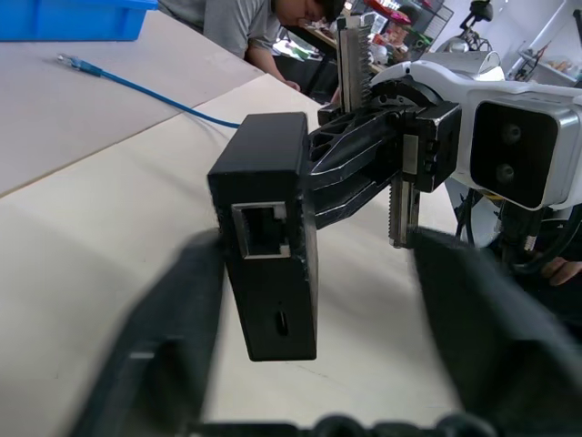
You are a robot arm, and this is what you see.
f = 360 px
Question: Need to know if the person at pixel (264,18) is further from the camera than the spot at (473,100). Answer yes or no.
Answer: yes

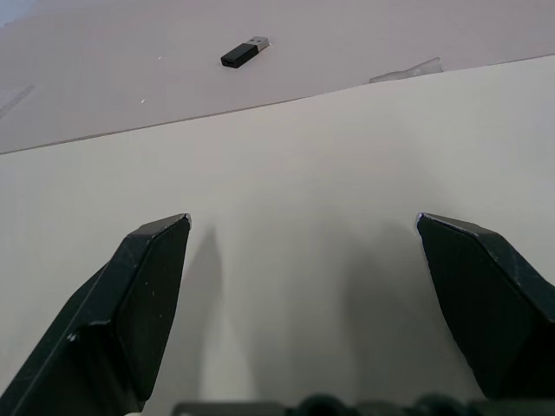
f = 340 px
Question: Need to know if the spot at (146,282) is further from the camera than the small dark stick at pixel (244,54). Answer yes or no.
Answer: no

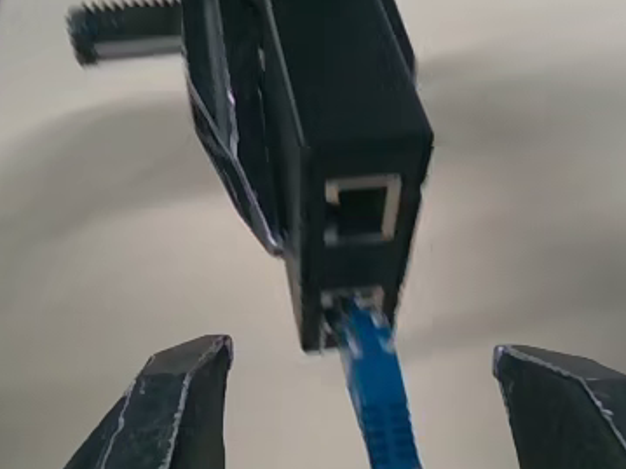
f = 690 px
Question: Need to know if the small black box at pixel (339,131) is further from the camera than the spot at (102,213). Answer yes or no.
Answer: no

